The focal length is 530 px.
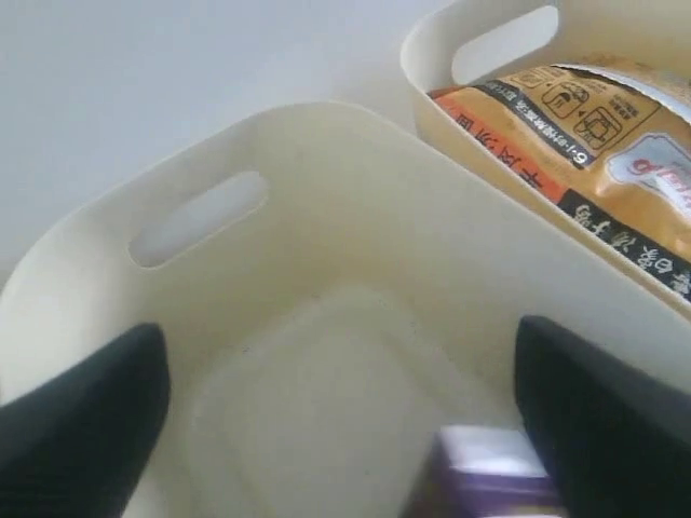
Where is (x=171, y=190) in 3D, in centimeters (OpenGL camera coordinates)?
(-8.6, 2.2, -26.6)

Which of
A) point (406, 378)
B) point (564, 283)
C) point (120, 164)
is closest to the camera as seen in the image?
point (564, 283)

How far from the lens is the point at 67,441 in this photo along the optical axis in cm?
9.1

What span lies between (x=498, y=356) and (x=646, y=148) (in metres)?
0.12

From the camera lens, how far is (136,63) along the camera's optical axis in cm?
23.0

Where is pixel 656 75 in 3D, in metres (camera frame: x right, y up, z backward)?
(0.158, 0.081, -0.271)

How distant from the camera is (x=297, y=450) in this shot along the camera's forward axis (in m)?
0.29

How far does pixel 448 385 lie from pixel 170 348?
0.513 feet

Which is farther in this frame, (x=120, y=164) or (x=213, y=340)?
(x=213, y=340)

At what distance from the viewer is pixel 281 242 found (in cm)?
32.0

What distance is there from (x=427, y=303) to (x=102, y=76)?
0.20 m

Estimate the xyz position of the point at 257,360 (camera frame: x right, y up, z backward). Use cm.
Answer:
(-5.3, -7.8, -33.0)

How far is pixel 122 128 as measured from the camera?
243 millimetres

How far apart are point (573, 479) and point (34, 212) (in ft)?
0.78

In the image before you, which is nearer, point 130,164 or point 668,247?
point 668,247

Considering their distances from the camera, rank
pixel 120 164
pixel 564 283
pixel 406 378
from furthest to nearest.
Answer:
pixel 406 378
pixel 120 164
pixel 564 283

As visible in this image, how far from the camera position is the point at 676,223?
0.665 feet

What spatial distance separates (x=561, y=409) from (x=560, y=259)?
87mm

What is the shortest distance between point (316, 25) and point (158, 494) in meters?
0.25

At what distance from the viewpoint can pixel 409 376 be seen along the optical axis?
0.31 m

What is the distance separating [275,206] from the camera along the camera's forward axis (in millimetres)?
307

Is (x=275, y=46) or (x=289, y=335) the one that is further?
(x=289, y=335)

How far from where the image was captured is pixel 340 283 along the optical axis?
348 mm
